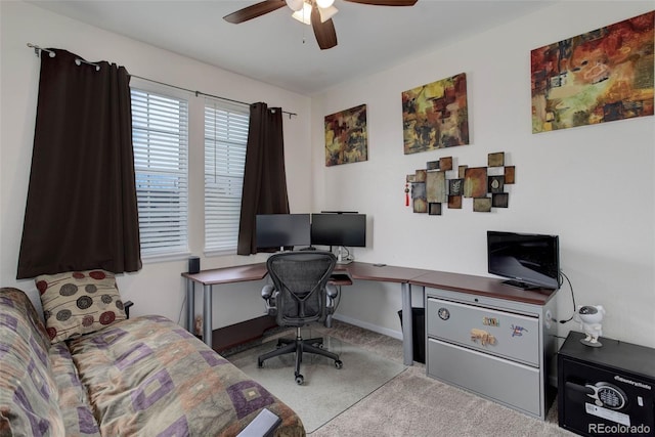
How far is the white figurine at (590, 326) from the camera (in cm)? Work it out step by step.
Edge pixels: (590, 305), (590, 346)
Physical size ≈ 26.2 cm
Size in pixels = 346 - 305 = 41 px
Focal length ≈ 330 px
Distance from the camera = focal length * physical size / size in pixels = 330 * 26.2 / 41 = 210.9 cm
